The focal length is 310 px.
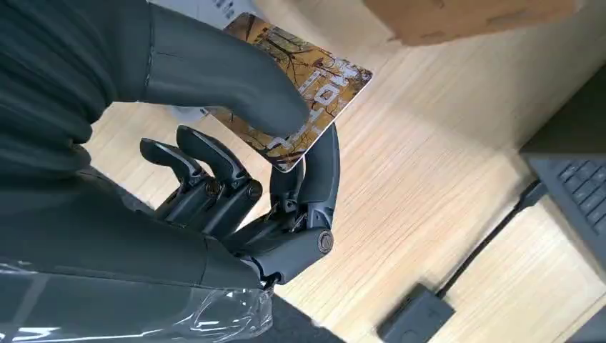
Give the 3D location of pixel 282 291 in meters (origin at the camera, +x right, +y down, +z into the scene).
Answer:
(-0.019, 0.105, 0.276)

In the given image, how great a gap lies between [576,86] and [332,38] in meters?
0.239

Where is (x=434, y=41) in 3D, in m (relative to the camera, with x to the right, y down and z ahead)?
(0.087, -0.088, 0.205)

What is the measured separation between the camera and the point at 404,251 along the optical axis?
29.5 cm

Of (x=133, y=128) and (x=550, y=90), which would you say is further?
(x=550, y=90)

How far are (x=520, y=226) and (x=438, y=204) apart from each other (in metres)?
0.110

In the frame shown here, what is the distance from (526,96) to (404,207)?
0.484 feet

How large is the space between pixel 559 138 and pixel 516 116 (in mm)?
41

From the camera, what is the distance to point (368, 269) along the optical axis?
0.960ft

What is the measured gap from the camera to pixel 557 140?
0.250 meters

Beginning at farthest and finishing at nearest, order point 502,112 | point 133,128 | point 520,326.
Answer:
point 520,326 → point 502,112 → point 133,128

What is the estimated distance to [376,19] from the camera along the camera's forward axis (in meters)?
0.228

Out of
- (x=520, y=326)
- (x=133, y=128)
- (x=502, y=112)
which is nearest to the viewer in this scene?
(x=133, y=128)

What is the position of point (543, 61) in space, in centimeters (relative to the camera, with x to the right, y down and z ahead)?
(21.0, -9.9, 26.8)

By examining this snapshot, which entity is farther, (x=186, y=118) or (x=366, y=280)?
(x=366, y=280)

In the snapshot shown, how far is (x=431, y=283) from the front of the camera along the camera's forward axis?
0.314 m

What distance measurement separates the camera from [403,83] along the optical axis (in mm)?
246

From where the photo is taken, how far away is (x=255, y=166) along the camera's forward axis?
237 millimetres

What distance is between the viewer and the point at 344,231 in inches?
10.79

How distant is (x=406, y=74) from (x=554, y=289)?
32.6cm

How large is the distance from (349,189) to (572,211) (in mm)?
241

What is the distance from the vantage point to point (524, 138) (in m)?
0.288

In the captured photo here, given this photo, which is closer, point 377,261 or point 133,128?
point 133,128
